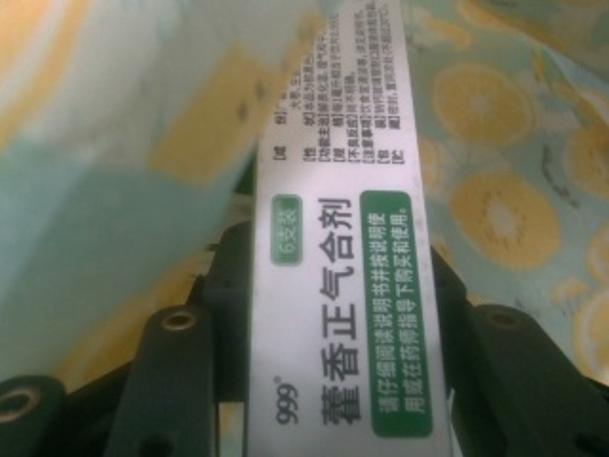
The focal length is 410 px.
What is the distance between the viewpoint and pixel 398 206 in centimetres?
8.1

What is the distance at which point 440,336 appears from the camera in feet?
0.238

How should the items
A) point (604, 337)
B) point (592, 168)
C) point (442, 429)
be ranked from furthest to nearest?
point (592, 168)
point (604, 337)
point (442, 429)

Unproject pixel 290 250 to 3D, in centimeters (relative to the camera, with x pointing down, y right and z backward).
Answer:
(0.4, -0.3, -7.5)

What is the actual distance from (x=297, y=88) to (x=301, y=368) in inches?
2.26

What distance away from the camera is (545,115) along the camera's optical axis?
0.715ft

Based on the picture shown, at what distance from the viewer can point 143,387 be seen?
5.5 centimetres

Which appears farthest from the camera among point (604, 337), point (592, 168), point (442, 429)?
point (592, 168)

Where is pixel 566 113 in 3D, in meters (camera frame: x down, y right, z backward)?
(-0.060, 0.135, -0.221)

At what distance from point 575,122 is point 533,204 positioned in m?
0.060

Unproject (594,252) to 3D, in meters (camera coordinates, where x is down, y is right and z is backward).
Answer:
(0.011, 0.130, -0.194)

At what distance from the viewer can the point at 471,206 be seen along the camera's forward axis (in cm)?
18.9

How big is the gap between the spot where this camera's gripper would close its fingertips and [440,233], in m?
0.088

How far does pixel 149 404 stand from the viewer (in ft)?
0.172

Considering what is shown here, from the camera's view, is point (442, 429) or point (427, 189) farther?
point (427, 189)

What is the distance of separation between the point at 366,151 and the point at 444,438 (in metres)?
0.053

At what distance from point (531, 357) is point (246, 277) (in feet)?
0.163

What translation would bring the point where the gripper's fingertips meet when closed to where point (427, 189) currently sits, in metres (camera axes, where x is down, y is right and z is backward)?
(-0.024, 0.052, -0.075)

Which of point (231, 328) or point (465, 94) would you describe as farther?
point (465, 94)

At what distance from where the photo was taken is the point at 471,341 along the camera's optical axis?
7.0 cm

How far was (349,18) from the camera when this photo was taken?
9.9 centimetres

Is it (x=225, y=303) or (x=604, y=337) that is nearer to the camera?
(x=225, y=303)

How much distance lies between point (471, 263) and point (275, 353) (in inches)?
5.28

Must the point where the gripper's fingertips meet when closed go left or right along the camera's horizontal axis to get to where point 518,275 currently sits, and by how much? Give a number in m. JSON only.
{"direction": "right", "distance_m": 0.088}

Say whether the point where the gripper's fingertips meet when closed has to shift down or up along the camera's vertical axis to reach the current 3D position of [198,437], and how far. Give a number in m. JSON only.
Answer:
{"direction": "down", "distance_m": 0.019}

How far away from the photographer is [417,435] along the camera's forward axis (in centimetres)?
6.6
